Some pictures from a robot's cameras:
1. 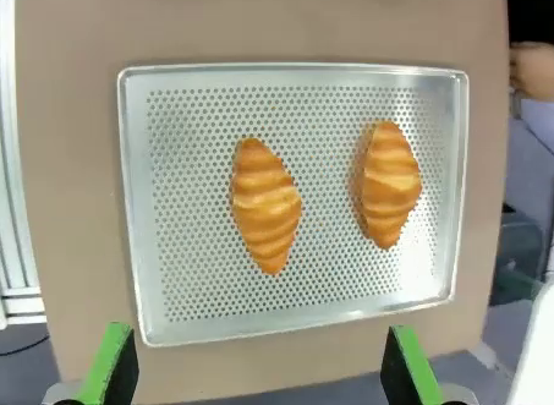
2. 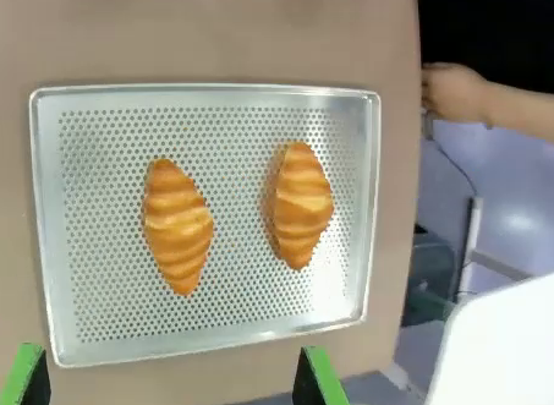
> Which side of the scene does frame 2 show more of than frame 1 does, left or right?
Right.
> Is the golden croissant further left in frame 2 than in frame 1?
Yes.
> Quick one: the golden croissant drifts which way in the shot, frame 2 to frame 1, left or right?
Right.
